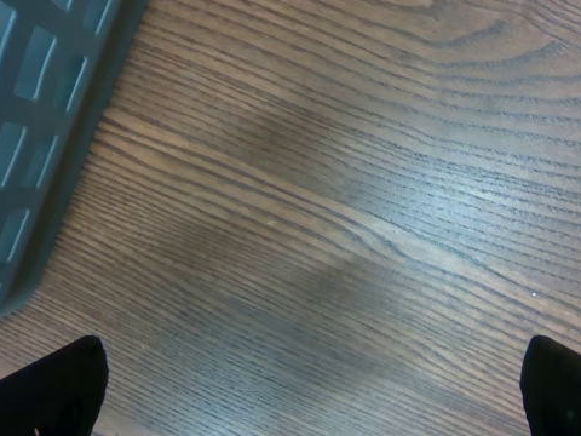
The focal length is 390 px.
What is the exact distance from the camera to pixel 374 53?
0.211 m

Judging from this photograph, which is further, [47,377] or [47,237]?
[47,237]

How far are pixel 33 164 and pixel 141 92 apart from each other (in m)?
0.077

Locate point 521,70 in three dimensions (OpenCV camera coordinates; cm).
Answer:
(12.3, -7.8, 20.2)

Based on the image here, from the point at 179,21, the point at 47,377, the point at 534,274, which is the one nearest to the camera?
the point at 47,377

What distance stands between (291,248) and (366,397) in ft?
0.300

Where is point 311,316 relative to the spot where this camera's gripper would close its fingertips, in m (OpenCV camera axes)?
(0.008, 0.020, 0.121)

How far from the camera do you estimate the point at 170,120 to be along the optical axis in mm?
224

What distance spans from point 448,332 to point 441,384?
0.094 feet

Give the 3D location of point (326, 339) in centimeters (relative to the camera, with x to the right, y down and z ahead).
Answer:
(2.0, 6.7, 21.5)

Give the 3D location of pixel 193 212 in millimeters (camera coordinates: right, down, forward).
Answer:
(-54, -3, 223)

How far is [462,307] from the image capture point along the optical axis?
206mm

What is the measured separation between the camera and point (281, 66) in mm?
216

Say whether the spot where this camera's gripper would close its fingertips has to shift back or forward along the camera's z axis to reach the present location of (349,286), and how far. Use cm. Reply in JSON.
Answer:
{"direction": "forward", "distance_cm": 11.8}

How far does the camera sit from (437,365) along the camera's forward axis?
8.20 inches

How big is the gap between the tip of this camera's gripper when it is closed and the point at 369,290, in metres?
0.124

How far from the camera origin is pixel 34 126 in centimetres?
16.2

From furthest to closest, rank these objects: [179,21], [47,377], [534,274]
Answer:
1. [179,21]
2. [534,274]
3. [47,377]

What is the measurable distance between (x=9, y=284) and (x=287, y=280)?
0.134m

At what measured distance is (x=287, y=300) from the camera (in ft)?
0.712

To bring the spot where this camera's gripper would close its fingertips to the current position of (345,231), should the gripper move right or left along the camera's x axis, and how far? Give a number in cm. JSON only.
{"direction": "right", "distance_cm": 2.7}

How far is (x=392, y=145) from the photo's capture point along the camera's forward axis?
0.210 meters

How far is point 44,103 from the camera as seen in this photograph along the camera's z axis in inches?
6.37

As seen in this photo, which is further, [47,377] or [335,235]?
[335,235]

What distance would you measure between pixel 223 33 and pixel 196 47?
17 mm

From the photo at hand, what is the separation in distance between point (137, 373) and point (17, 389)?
0.561 feet

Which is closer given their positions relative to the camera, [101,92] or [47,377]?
[47,377]
